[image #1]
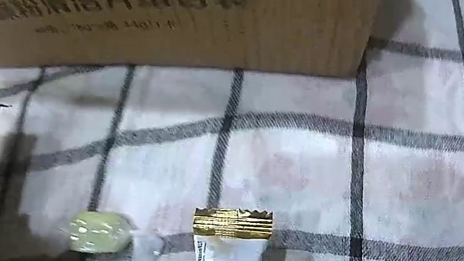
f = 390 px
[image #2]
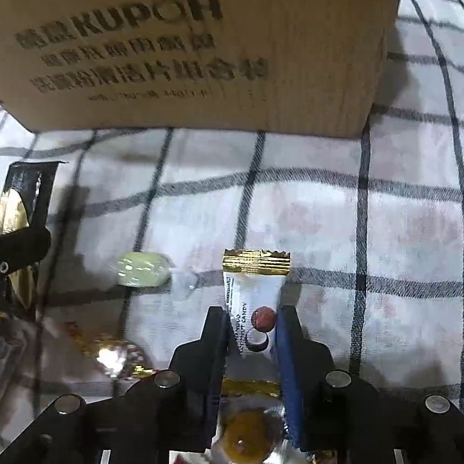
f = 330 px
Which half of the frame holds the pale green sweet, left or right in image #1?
left
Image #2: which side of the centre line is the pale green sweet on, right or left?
left
